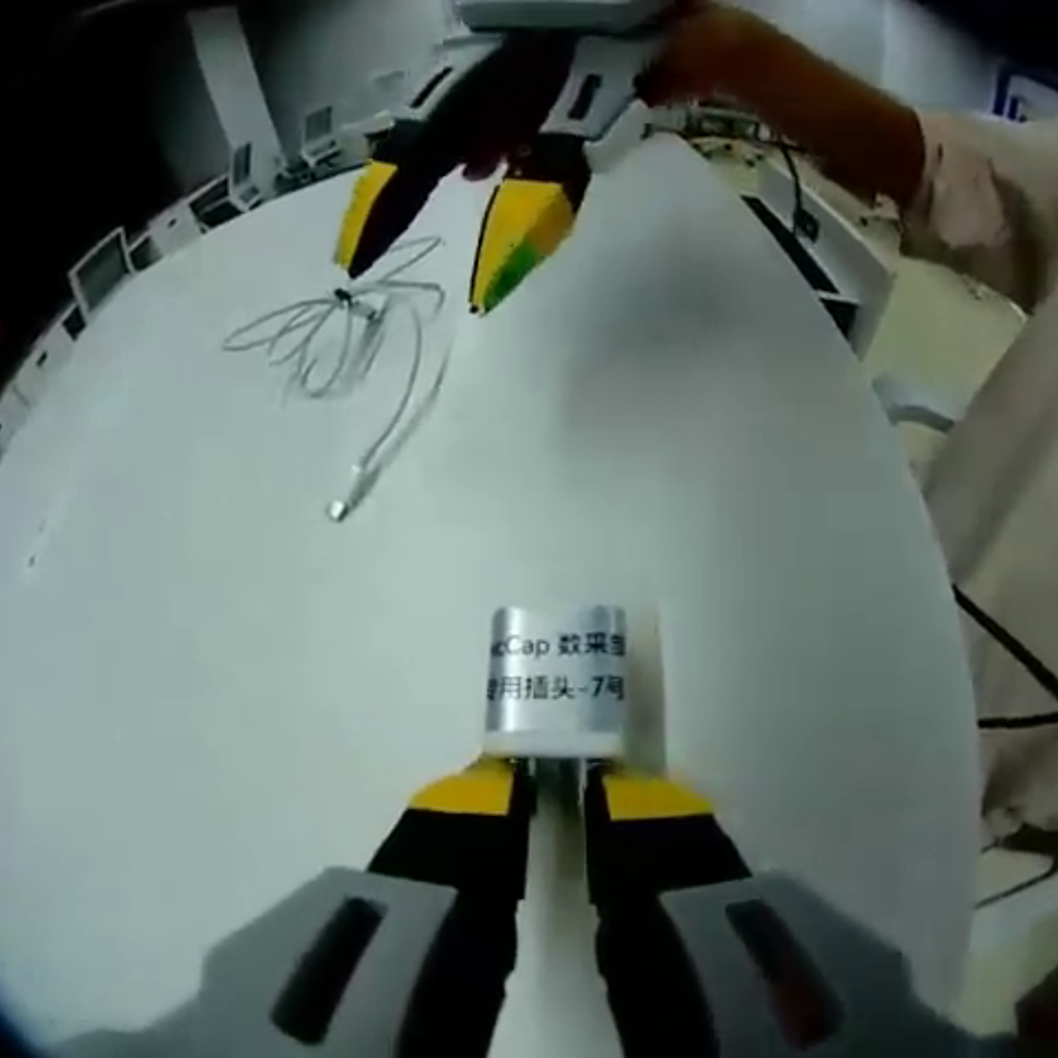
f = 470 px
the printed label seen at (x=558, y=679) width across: 1.3 inches
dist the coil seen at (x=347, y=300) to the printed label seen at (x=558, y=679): 9.3 inches
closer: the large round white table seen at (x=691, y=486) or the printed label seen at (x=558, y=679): The printed label
